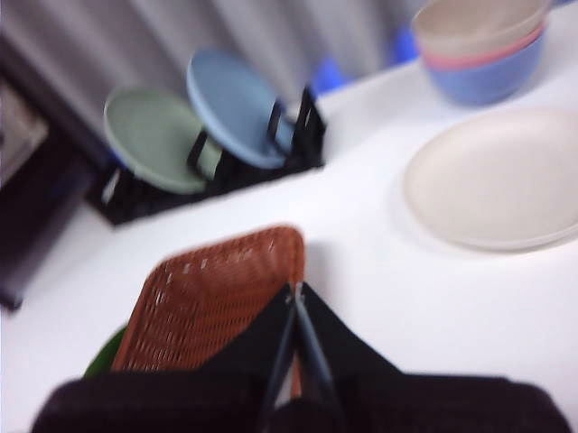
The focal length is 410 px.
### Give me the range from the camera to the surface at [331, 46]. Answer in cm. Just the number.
73.3

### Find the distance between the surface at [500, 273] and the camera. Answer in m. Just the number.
0.364

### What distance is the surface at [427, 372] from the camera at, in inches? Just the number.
13.1

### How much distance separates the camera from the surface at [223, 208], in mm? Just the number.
636

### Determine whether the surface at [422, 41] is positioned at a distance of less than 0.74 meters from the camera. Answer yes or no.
Yes.

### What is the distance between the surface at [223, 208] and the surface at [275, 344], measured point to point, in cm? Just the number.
55.9

